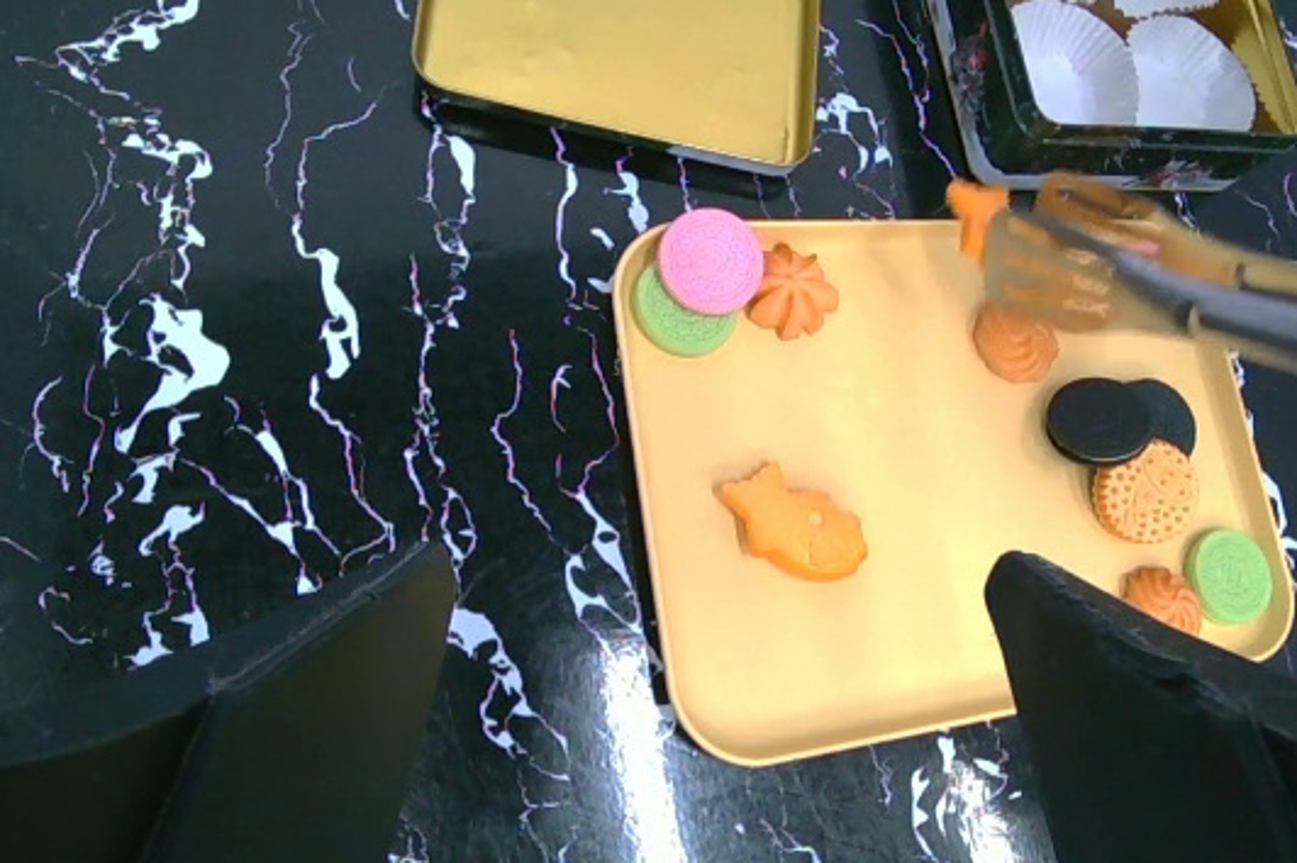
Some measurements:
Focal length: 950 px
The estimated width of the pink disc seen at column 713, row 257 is 4.3 cm.
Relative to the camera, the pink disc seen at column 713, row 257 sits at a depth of 39.0 cm.
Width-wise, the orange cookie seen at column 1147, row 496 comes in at 4.8 cm.
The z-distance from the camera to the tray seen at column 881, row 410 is 41.7 cm.
